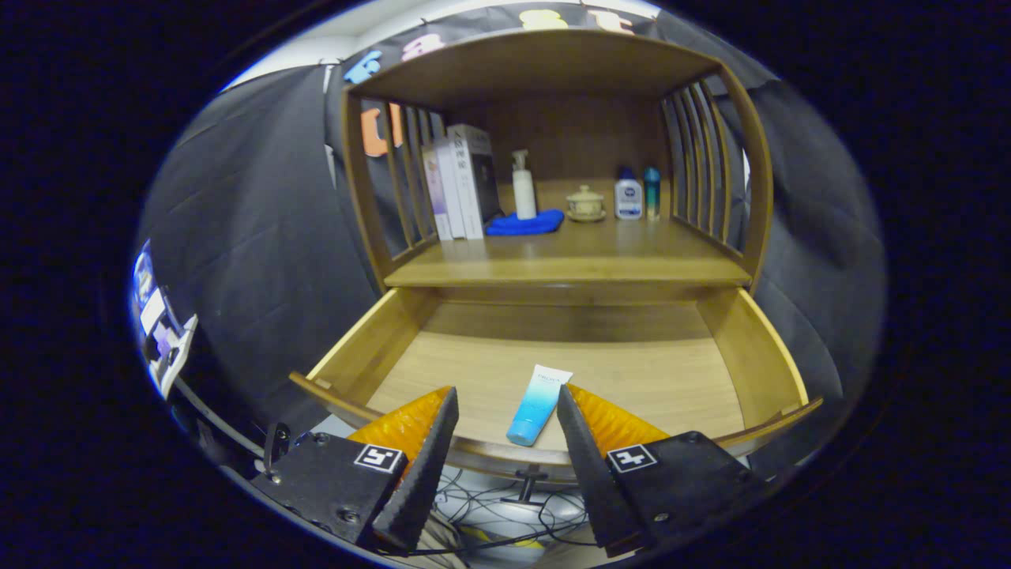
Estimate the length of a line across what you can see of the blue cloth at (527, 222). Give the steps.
True span ≈ 15.5 cm
Endpoints: (488, 227), (561, 219)
Span in pixels = √((561 - 488)² + (227 - 219)²) = 73 px
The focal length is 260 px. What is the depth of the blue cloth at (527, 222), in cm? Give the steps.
Depth = focal length · true span / span in pixels = 260 · 15.5 / 73 = 55.2 cm
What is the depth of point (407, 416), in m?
0.107
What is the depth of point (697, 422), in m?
0.205
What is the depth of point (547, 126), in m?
0.460
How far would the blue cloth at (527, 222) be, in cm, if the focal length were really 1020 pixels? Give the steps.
Depth = focal length · true span / span in pixels = 1020 · 15.5 / 73 = 216.6 cm
